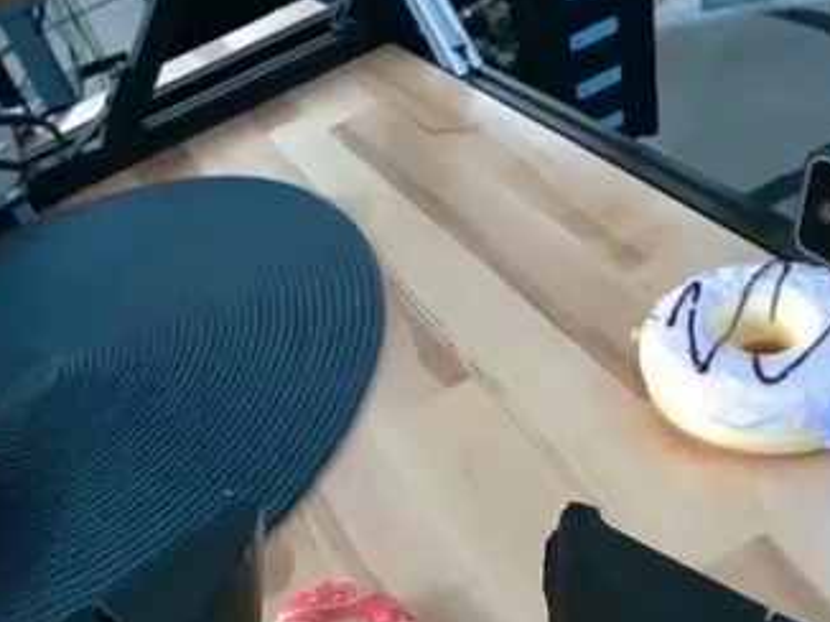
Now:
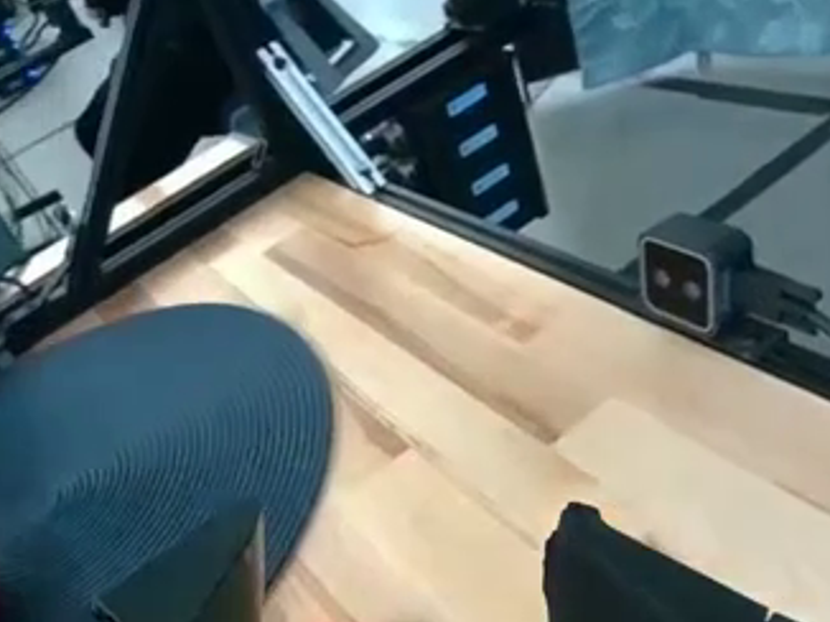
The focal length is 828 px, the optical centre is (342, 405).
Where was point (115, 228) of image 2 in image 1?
[165, 81]
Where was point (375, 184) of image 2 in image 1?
[470, 65]
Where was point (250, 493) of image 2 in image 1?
[273, 404]
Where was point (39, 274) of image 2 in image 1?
[77, 122]
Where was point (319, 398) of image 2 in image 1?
[370, 304]
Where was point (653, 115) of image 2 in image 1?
[776, 47]
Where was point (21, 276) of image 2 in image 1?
[60, 123]
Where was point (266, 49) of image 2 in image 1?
out of view
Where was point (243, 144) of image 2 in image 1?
[324, 3]
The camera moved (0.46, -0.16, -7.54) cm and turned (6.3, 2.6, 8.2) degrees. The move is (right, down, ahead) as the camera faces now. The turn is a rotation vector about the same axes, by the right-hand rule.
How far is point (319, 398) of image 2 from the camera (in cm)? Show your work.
Same point in image 1: (370, 304)
Lens distortion: small
Without the rotation = (370, 304) rotated by (-6.3, -2.6, -8.2) degrees = (324, 395)
Disparity in x = 324 - 319 = 5 px, too small to triangulate
Depth by eye ~ 49.0 cm
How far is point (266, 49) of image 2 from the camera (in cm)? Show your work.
Same point in image 1: out of view, so can't triangulate
Depth by eye ~ 68.6 cm
